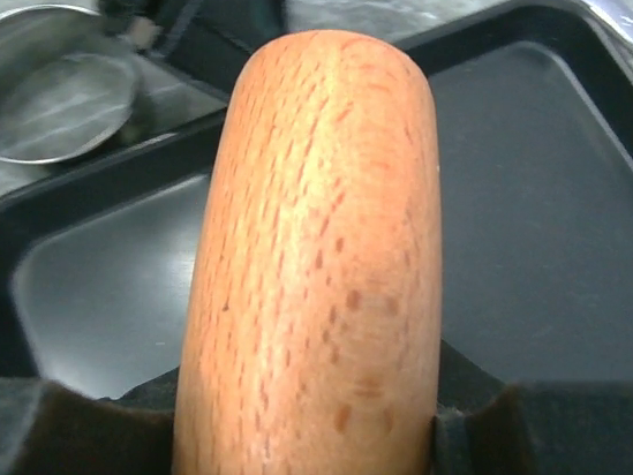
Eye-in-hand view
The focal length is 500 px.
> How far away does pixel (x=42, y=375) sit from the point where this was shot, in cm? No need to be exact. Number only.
23
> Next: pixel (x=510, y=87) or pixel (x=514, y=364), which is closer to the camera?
pixel (x=514, y=364)
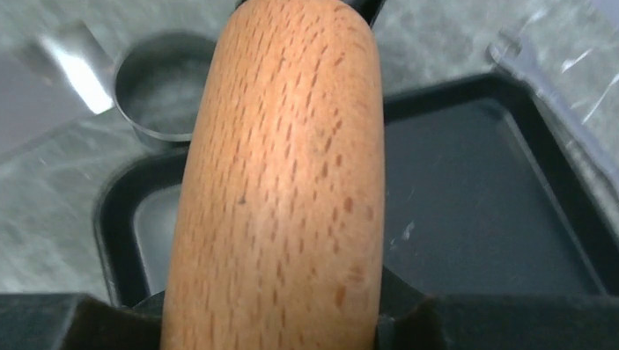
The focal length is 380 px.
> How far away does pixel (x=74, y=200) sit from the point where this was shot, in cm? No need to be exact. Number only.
24
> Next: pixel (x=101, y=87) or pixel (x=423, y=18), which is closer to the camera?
pixel (x=101, y=87)
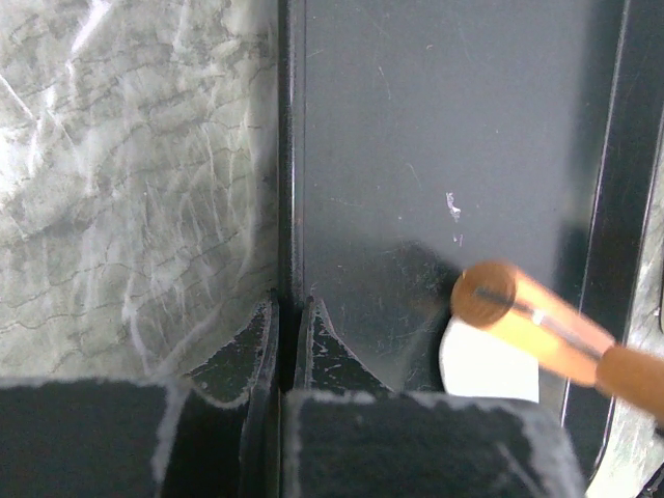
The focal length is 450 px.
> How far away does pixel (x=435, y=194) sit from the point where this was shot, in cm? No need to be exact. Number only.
19
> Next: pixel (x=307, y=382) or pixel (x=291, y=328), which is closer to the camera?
pixel (x=307, y=382)
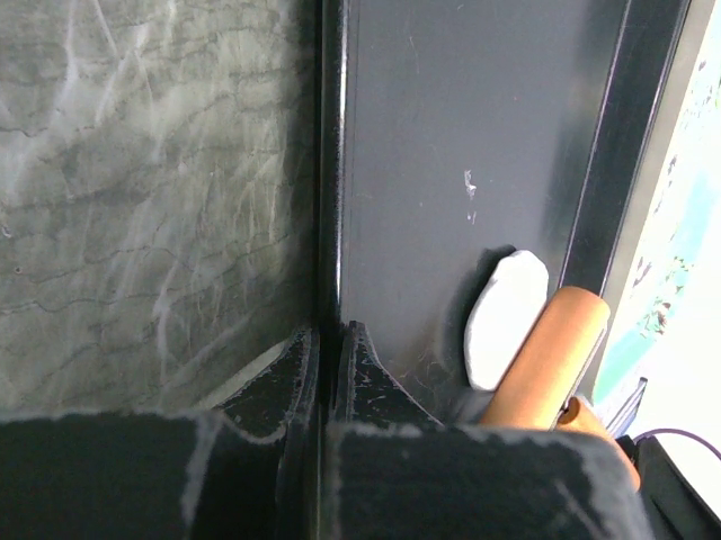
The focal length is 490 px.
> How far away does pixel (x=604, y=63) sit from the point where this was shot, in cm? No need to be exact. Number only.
27
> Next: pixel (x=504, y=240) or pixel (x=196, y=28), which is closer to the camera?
pixel (x=196, y=28)
